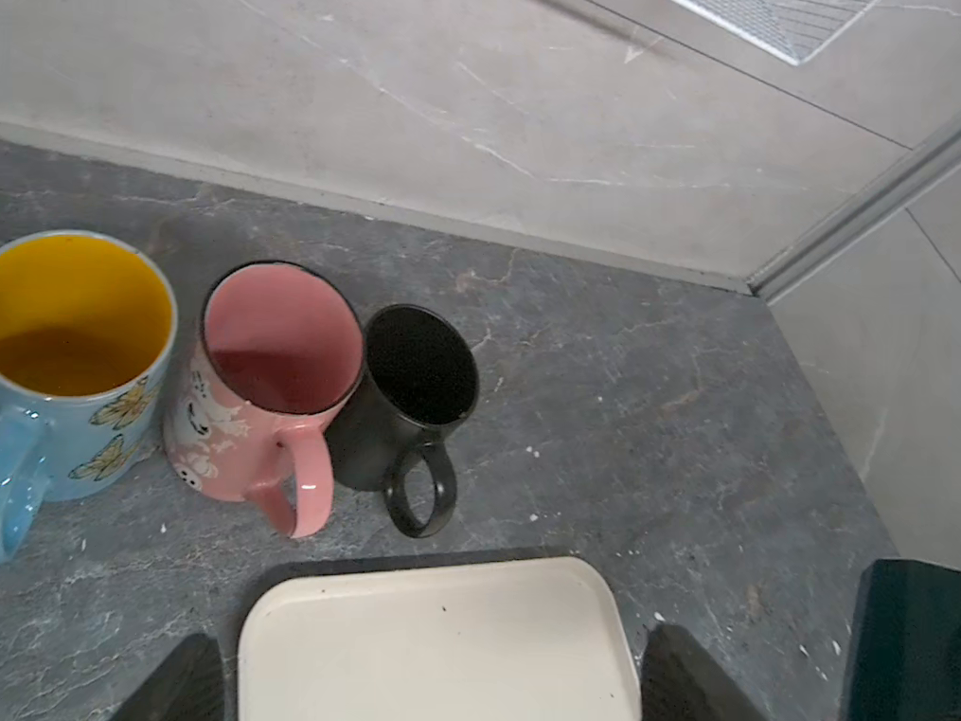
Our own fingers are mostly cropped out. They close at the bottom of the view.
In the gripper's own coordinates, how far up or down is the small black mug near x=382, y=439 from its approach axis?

down by 5.8 in

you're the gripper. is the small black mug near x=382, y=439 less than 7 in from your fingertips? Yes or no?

no

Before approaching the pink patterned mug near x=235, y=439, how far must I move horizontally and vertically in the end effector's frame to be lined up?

left by 3.9 in, then down by 4.4 in

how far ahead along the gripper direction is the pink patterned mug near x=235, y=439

7.8 in

